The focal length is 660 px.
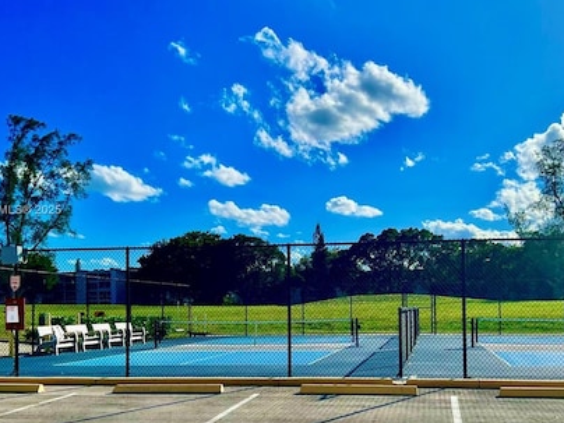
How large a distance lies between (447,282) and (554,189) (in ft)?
80.8

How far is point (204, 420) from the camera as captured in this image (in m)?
8.57

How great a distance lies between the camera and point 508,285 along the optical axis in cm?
2502

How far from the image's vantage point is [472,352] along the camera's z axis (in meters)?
17.8

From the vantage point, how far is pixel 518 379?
37.7 ft

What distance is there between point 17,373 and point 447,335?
16575 millimetres

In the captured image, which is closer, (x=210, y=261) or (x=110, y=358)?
(x=110, y=358)

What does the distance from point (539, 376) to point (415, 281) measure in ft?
41.5

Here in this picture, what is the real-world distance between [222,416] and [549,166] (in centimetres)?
4072

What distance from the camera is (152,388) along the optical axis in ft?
36.4

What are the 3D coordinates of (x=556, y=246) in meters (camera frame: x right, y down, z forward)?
(12.06, 1.54, 28.18)

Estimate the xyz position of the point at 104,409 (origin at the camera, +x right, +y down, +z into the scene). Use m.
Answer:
(-2.54, 2.85, 9.67)

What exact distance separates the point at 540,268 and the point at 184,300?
14.9m

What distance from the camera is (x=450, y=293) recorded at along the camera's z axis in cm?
2325

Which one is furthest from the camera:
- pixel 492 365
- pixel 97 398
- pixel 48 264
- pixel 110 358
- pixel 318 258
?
pixel 48 264

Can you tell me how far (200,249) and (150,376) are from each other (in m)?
9.35

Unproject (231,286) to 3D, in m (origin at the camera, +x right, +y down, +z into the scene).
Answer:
(-1.80, 2.69, 23.70)

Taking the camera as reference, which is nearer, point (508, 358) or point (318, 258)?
point (508, 358)

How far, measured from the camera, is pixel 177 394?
1094cm

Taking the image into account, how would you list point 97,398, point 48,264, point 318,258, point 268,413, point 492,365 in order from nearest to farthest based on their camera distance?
point 268,413
point 97,398
point 492,365
point 318,258
point 48,264

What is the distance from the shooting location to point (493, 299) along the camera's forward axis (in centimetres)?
2357

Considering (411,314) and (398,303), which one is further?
(398,303)

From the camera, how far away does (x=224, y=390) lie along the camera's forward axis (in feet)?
36.8
